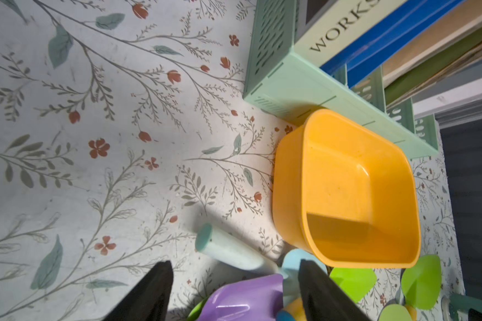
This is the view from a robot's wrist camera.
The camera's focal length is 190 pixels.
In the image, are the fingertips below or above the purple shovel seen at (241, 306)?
above

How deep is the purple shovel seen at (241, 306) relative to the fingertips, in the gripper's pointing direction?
0.040 metres

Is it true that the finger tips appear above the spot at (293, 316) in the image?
yes

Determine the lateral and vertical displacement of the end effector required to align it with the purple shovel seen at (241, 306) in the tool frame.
right: 0.008 metres and down: 0.109 metres

